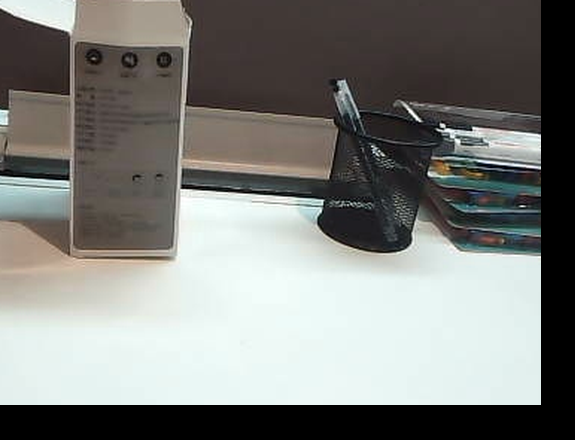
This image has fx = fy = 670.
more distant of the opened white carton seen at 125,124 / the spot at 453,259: spot at 453,259
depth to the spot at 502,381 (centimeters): 44
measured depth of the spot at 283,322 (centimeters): 46
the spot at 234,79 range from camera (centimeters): 72
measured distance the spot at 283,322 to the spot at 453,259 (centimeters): 20
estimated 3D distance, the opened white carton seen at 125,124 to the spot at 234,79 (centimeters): 29
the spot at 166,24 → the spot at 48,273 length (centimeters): 19
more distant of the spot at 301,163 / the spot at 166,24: spot at 301,163
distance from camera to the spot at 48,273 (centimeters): 47
